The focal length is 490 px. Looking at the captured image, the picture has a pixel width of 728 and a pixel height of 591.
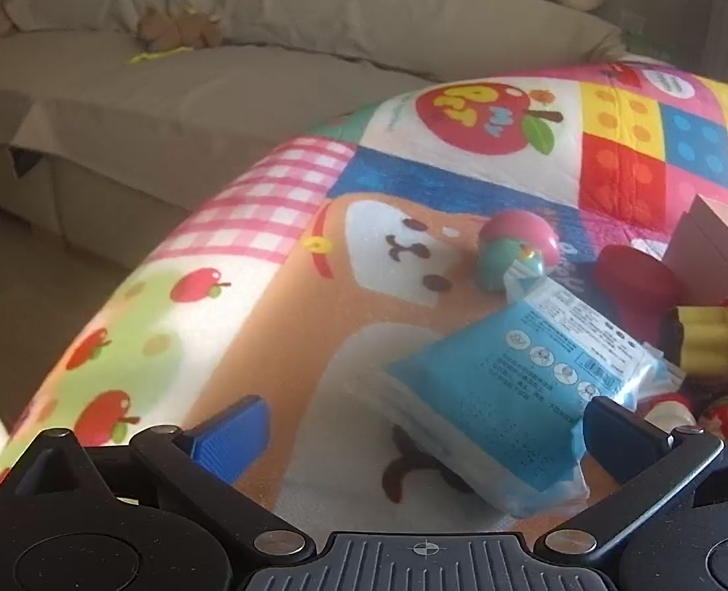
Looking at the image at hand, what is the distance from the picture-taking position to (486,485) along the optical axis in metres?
0.15

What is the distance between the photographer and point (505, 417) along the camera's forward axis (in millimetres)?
152

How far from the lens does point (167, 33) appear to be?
3.646 feet

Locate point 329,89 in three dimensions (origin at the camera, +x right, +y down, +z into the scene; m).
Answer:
(-0.073, -0.392, 0.887)

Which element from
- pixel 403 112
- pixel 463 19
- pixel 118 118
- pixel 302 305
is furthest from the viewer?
pixel 463 19

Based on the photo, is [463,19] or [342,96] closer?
[342,96]

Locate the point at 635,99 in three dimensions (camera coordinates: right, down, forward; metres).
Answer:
(0.301, -0.221, 0.463)

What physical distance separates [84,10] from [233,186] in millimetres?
1642

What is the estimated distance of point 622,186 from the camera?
416 millimetres

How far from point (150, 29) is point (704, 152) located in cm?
127.7

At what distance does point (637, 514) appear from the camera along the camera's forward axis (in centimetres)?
6.2

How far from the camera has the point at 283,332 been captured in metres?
0.22

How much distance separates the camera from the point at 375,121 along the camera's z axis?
0.43 m

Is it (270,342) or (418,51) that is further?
(418,51)

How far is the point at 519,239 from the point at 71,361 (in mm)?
252

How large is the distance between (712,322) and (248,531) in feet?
0.79

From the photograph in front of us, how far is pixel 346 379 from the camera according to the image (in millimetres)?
202

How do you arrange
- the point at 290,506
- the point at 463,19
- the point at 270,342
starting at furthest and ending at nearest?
the point at 463,19 > the point at 270,342 > the point at 290,506

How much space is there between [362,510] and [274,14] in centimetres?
135.5

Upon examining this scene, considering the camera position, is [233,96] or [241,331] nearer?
[241,331]

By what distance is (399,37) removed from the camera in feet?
3.67

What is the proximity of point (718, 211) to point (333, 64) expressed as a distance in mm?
975

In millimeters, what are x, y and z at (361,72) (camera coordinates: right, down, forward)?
(-16, -505, 1042)
